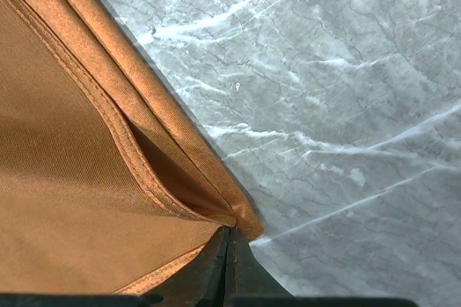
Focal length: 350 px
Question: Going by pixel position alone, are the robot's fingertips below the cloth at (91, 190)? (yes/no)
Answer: Yes.

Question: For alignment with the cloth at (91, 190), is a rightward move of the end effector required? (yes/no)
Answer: no

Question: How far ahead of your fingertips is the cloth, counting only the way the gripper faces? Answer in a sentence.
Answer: To be level with the cloth, the gripper must still advance 30 mm.

